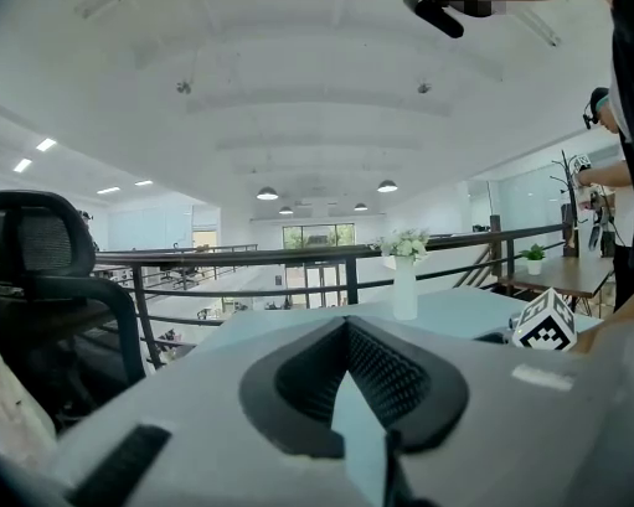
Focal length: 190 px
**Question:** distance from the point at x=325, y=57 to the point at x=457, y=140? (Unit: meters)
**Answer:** It comes to 3.73 m.

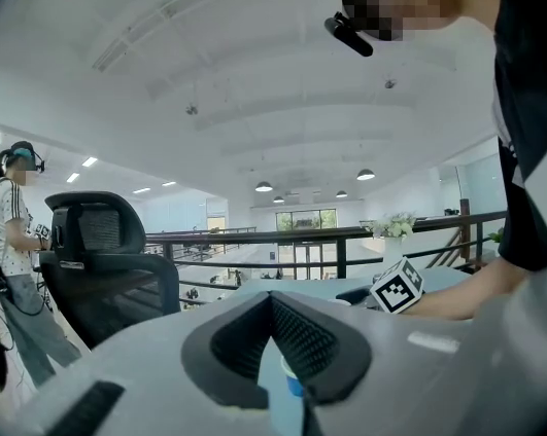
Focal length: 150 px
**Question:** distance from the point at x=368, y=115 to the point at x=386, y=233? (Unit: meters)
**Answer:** It comes to 4.25 m.

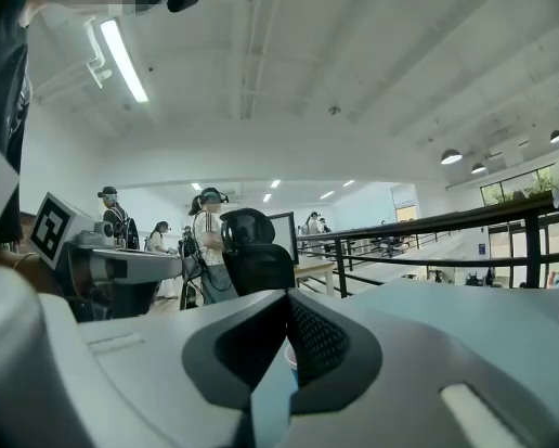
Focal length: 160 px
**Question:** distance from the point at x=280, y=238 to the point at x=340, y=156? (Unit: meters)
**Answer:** It comes to 3.06 m.

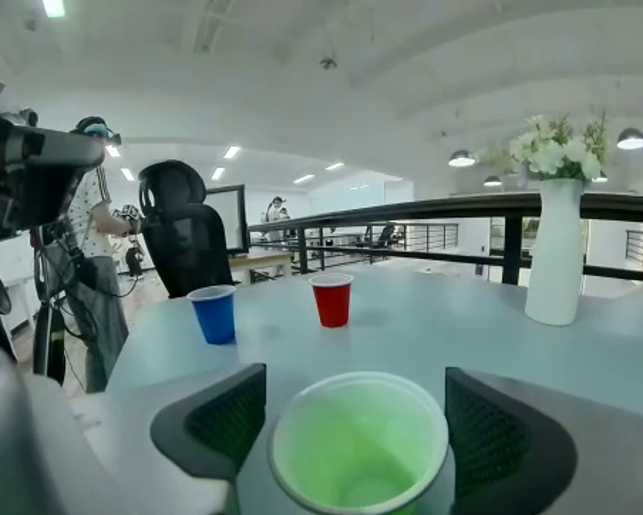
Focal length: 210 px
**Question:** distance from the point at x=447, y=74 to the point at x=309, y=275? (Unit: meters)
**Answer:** It comes to 4.44 m.

